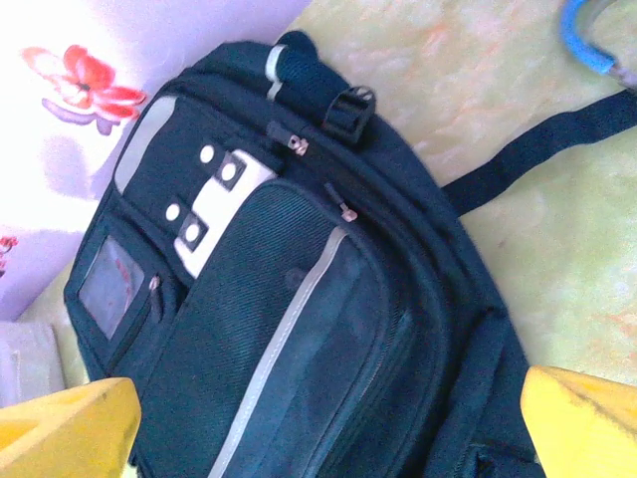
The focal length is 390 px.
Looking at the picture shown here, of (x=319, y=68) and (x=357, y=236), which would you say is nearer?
(x=357, y=236)

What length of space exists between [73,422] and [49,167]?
18.62 inches

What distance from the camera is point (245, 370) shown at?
10.04 inches

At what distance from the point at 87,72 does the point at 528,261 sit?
425mm

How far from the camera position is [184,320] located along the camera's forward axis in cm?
29.0

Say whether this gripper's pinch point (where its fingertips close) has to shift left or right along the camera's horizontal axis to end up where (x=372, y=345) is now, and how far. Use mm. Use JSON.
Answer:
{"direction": "right", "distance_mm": 24}

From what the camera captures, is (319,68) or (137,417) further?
(319,68)

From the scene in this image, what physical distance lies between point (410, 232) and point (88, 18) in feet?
1.15

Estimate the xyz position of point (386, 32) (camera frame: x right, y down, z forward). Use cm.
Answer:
(5.6, -17.6, 32.7)

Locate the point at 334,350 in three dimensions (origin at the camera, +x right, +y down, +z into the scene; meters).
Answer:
(0.007, 0.059, 0.209)

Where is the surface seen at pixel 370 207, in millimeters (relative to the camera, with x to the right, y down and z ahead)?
(29, -19, 228)

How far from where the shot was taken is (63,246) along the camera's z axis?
543 mm

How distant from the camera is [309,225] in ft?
0.79

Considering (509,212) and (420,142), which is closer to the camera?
(509,212)

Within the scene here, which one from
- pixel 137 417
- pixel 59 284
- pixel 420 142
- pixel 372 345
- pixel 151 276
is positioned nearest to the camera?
pixel 137 417

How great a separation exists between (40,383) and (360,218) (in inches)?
18.32

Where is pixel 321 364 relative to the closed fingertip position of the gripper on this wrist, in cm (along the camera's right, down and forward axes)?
(-0.1, 3.2, 12.0)

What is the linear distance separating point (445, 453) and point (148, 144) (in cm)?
35.5

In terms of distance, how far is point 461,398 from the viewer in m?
0.18

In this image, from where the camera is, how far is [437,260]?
0.20 meters

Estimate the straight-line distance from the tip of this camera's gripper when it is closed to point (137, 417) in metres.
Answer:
0.05

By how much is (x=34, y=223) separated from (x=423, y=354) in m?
0.52

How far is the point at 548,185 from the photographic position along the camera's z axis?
23.2 cm

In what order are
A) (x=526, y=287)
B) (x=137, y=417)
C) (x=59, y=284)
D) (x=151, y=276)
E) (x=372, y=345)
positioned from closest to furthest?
(x=137, y=417) → (x=372, y=345) → (x=526, y=287) → (x=151, y=276) → (x=59, y=284)

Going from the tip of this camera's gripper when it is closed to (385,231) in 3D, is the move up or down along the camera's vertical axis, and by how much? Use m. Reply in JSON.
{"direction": "up", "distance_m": 0.041}

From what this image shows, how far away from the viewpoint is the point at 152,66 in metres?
0.40

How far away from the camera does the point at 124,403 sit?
0.291 ft
